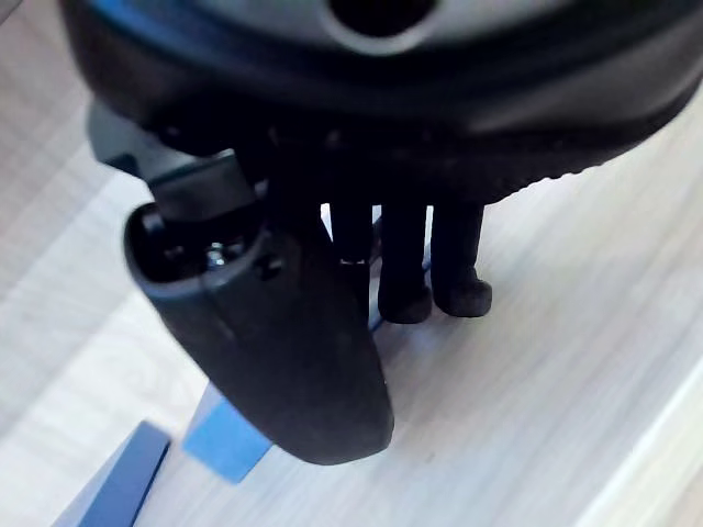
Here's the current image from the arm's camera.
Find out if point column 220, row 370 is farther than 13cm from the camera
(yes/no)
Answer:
No.
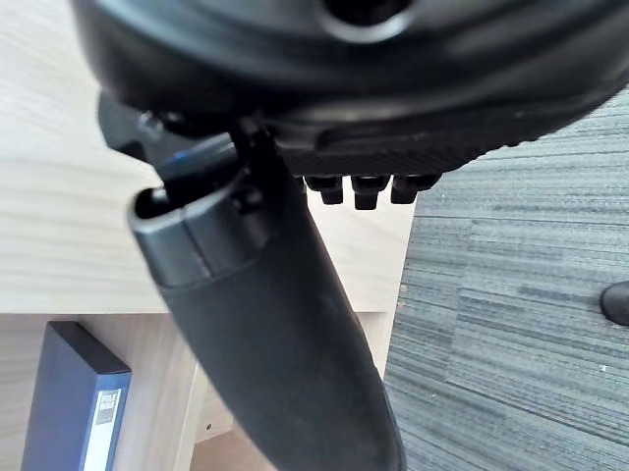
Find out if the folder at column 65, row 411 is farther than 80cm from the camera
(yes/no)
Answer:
No.
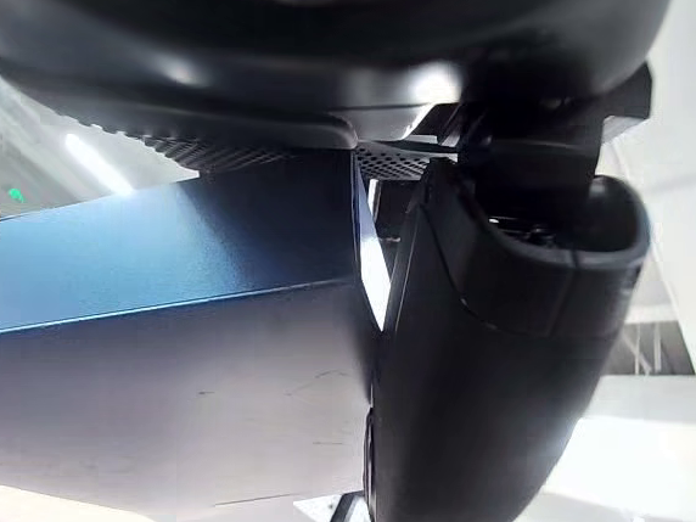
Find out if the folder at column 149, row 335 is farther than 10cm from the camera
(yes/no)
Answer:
No.
